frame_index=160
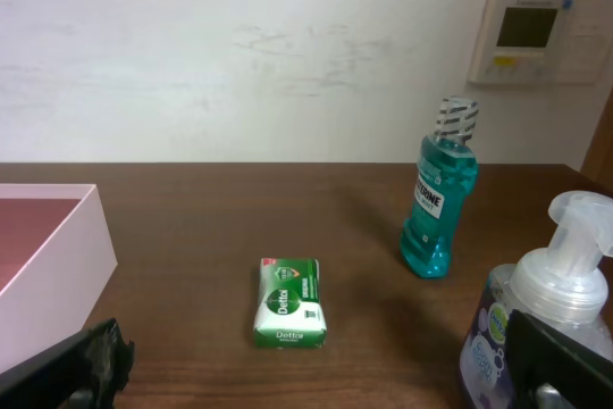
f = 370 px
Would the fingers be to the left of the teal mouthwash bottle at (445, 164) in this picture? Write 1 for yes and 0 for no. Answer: 1
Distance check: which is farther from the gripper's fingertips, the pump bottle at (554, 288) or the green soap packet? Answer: green soap packet
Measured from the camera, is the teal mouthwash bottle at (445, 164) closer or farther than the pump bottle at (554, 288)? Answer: farther
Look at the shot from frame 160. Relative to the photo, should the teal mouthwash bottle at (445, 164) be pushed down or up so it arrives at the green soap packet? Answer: down
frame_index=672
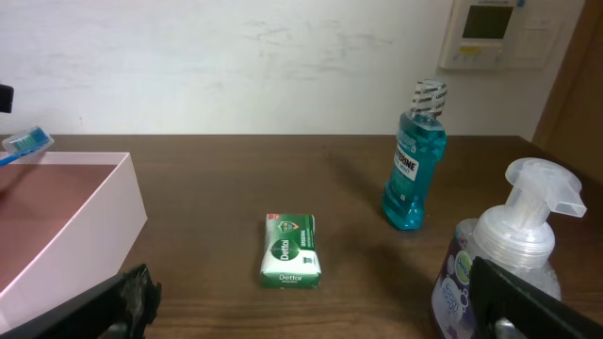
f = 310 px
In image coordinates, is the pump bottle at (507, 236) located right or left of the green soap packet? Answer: right
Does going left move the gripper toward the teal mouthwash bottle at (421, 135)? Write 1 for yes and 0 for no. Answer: 0
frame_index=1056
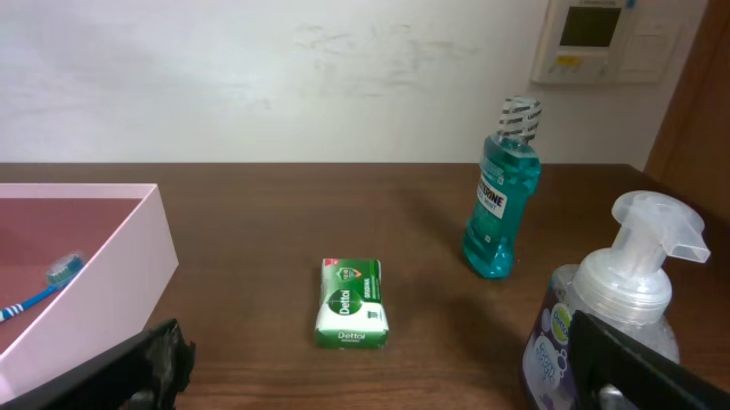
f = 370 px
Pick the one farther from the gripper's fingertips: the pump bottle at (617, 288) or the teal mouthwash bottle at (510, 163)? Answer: teal mouthwash bottle
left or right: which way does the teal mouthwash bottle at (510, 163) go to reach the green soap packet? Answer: left
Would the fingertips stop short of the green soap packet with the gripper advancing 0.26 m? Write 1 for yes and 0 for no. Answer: 0
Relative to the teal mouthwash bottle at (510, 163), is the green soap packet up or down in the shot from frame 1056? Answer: down
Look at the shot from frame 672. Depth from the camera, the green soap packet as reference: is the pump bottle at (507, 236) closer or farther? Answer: closer
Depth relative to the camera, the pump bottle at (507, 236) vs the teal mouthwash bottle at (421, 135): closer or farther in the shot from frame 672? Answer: closer
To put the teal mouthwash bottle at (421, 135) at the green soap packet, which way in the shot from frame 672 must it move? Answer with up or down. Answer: down
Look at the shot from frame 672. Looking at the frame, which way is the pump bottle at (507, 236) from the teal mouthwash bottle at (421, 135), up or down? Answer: down
